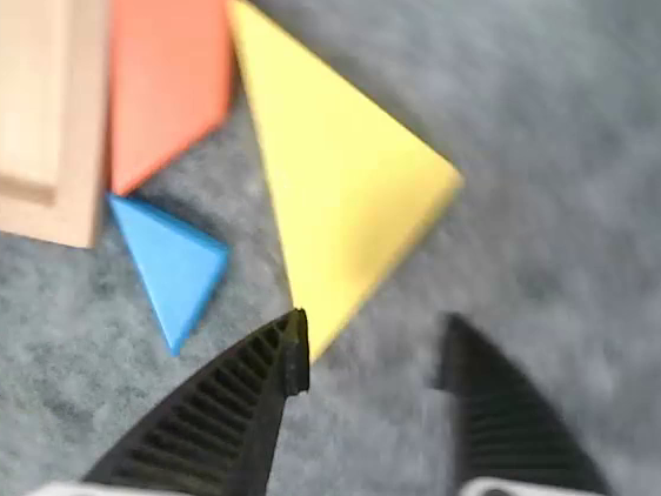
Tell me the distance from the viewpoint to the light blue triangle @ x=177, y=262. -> 14.7 centimetres
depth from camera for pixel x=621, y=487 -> 18.5 centimetres
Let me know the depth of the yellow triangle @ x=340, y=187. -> 14.7 centimetres
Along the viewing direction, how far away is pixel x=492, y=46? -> 14.0 centimetres
